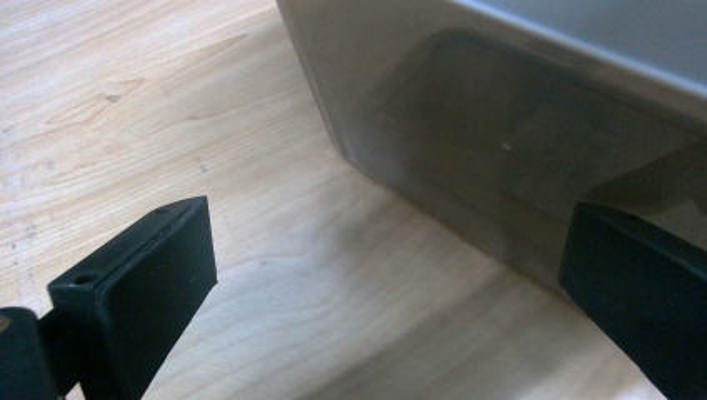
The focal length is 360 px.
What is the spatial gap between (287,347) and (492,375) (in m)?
0.08

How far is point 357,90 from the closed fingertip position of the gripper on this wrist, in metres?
0.05

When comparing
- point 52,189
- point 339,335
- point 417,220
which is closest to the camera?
point 339,335

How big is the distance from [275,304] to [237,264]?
0.03 m

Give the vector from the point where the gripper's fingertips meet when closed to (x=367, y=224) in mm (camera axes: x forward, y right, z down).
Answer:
(56, -3, 4)

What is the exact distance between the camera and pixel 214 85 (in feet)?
0.73

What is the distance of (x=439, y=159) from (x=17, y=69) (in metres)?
0.30

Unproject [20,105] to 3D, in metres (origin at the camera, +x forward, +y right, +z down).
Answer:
(0.229, -0.212, -0.060)

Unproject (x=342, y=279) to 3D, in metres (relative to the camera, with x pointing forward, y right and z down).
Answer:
(0.157, -0.005, 0.034)

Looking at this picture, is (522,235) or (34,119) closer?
(522,235)

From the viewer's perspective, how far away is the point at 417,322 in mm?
146

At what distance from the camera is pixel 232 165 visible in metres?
0.19

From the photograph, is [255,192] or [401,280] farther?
[255,192]

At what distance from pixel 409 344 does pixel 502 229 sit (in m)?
0.06

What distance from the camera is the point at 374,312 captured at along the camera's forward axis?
0.489 feet

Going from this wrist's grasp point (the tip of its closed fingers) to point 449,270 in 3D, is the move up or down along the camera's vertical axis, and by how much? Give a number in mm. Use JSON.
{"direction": "down", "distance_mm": 23}

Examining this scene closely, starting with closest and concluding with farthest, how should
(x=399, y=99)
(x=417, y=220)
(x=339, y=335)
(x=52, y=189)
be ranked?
(x=399, y=99), (x=339, y=335), (x=417, y=220), (x=52, y=189)

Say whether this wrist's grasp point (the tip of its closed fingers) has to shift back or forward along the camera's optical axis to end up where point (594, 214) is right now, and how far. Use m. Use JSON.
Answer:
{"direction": "back", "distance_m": 0.034}

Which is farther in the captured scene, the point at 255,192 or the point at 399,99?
the point at 255,192

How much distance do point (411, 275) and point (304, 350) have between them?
5.4cm

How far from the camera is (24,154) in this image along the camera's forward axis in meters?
0.21

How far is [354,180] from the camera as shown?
0.595ft

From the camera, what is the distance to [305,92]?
8.40 inches

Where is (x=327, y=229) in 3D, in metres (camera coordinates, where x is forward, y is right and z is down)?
(0.170, -0.012, 0.013)

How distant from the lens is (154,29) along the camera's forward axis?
25.6 cm

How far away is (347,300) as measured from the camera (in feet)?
0.50
